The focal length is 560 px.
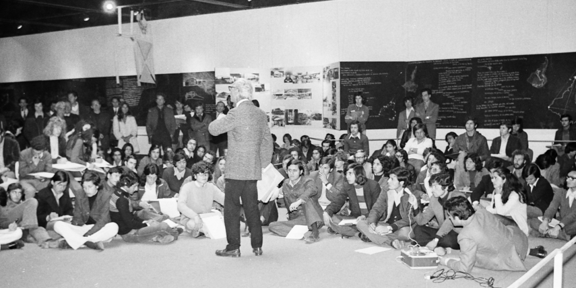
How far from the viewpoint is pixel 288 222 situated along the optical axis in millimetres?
6640

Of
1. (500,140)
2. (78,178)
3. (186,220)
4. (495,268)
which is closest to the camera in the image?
(495,268)

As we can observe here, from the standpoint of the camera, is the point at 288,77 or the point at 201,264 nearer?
the point at 201,264

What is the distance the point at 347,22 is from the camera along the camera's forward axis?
1110cm

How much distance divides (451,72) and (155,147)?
551 cm

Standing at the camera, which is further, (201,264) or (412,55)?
(412,55)

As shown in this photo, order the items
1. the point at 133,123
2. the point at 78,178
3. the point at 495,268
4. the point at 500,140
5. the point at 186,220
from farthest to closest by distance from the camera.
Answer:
the point at 133,123, the point at 500,140, the point at 78,178, the point at 186,220, the point at 495,268

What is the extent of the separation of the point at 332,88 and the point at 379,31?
4.63 feet

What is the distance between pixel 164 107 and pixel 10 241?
6251 mm

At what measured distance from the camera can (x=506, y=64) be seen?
32.7 ft

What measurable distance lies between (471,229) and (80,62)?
11422 mm

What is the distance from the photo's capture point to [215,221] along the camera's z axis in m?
6.49

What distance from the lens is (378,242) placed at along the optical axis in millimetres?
6007

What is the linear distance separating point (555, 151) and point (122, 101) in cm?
837

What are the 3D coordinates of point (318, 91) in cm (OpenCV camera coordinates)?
(63, -107, 1151)

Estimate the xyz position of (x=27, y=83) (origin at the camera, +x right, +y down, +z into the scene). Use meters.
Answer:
(-6.74, -1.56, 14.29)

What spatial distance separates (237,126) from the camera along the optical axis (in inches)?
211

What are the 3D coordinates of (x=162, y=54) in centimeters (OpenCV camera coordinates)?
(-292, -208, 1294)

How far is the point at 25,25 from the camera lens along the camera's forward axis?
1322 centimetres

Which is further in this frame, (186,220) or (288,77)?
(288,77)

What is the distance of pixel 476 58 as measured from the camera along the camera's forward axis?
33.4 feet

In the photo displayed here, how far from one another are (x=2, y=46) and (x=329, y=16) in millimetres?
8970

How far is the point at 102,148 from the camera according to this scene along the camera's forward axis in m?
10.6
